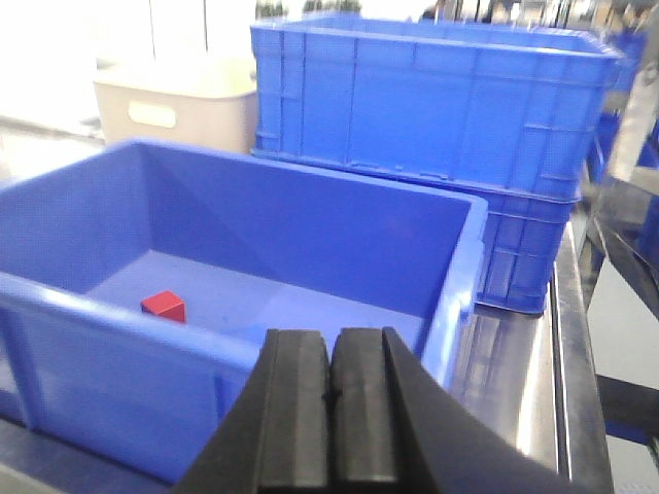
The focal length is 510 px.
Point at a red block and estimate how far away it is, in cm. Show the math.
Pixel: (163, 304)
Endpoints: (145, 298), (184, 309)
Span in the image = sqrt((184 - 145)^2 + (309 - 298)^2) = 41 px
Actual span ≈ 4.5 cm
Depth = focal length * actual span / span in the image = 510 * 4.5 / 41 = 56.0 cm
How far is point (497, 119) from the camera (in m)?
0.58
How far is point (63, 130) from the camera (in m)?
1.26
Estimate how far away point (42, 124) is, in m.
1.31
